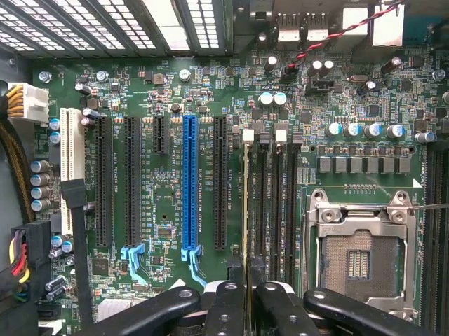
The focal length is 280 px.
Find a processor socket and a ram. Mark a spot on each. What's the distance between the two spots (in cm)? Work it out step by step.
Processor socket: pixel (358, 253), depth ≈ 18.7 cm
Ram: pixel (245, 210), depth ≈ 18.7 cm
Gap in the image plane ≈ 8.2 cm
Depth gap = 18.7 - 18.7 = 0.0 cm
Total distance = √(gap in the image plane² + depth gap²) = √(8.2² + 0.0²) = 8.2 cm
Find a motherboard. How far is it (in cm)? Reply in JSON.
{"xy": [168, 104], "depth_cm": 19.2}
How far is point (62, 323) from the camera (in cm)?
20.2
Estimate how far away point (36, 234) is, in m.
0.18
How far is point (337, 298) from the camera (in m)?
0.10
